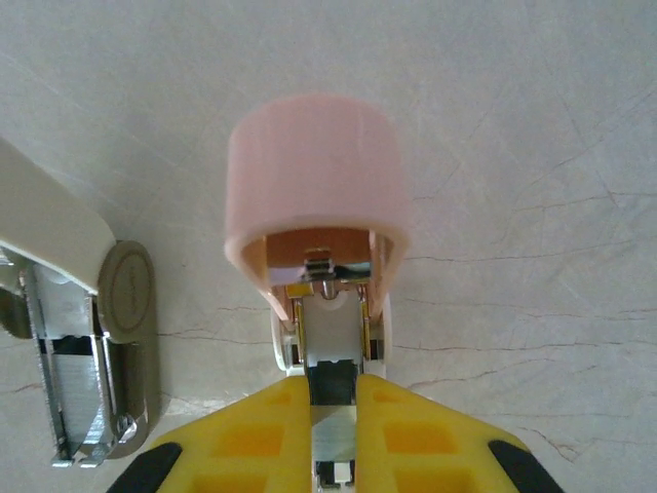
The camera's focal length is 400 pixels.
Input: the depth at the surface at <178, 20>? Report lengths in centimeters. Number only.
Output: 10.2
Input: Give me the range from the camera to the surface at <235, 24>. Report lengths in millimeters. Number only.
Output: 102
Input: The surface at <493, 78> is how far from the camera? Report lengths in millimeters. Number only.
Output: 104
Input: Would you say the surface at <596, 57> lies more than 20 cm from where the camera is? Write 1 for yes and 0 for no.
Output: 0
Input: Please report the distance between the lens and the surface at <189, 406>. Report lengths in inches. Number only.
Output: 4.8
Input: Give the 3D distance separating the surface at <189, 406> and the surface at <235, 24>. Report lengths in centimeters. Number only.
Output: 10.9
